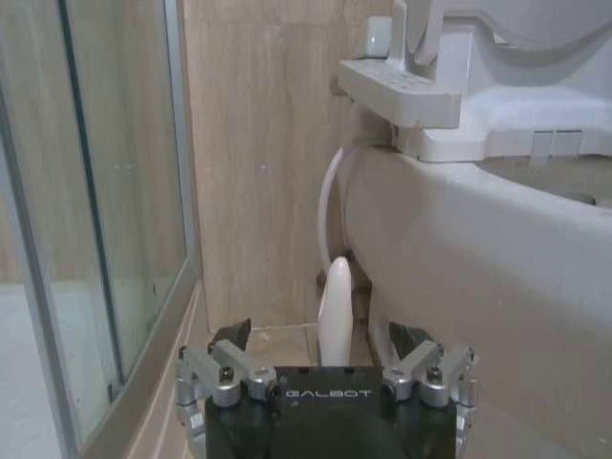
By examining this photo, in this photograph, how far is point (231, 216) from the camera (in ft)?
2.425

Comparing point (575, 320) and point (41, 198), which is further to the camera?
point (41, 198)

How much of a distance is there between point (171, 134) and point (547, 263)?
66.8cm

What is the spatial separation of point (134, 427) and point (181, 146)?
0.415m

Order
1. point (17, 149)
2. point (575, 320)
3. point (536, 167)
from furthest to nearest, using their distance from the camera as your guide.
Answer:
point (536, 167) → point (17, 149) → point (575, 320)

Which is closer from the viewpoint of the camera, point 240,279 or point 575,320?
point 575,320

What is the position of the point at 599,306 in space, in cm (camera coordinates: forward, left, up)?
(22.7, -21.8, -4.1)

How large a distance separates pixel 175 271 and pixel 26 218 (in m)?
0.387

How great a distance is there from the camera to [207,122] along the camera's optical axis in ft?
2.235

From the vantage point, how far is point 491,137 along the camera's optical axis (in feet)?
1.354

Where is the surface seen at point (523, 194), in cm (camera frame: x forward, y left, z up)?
(28.4, -20.1, 2.7)

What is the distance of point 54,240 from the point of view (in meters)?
0.325

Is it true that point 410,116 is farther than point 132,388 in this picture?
No

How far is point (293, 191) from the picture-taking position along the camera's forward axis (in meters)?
0.755

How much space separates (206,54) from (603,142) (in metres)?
0.699

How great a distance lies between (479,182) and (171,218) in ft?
1.895

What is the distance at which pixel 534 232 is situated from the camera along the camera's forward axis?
10.52 inches

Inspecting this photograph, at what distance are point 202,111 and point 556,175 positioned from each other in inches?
25.55

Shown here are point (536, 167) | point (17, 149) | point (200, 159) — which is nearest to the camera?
point (17, 149)

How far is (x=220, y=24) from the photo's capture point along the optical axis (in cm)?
65.1

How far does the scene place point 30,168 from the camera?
0.298m

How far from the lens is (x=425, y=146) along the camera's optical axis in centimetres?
39.8

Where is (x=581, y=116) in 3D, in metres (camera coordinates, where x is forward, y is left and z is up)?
(0.434, -0.392, 0.124)
